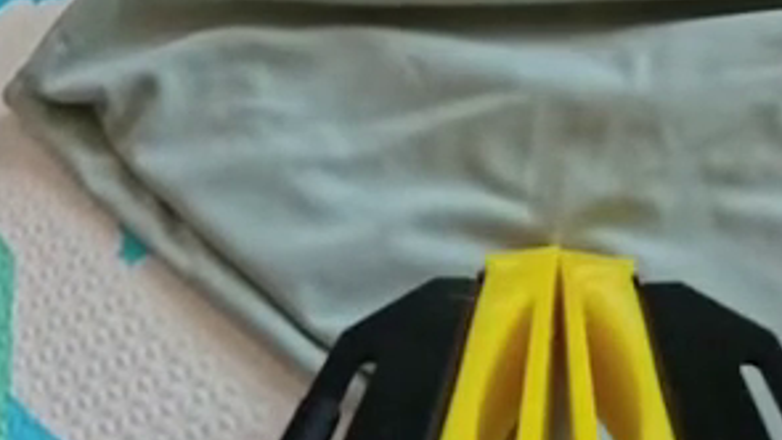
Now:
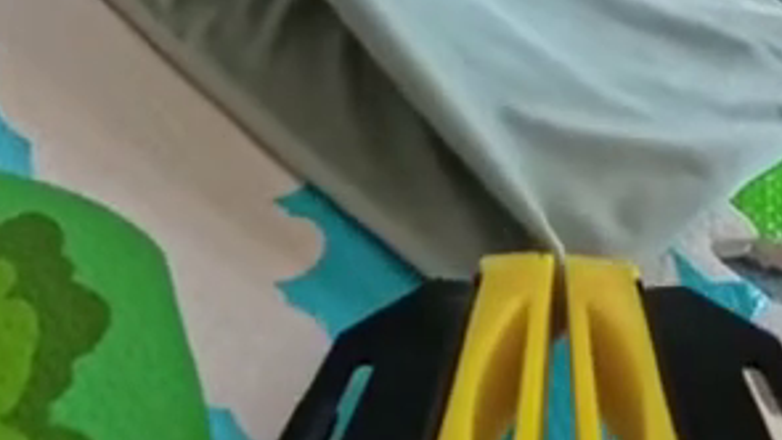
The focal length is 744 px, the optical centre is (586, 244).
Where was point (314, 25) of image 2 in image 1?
hidden
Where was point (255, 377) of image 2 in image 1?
out of view
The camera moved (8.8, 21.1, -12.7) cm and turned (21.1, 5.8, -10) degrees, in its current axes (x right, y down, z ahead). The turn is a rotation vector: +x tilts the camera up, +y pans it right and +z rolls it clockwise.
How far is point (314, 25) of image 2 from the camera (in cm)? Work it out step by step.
Match in image 1: hidden, so can't triangulate
Depth by eye ≈ 34.4 cm
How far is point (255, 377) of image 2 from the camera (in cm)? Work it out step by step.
Match in image 1: out of view, so can't triangulate
Depth by eye ≈ 22.1 cm
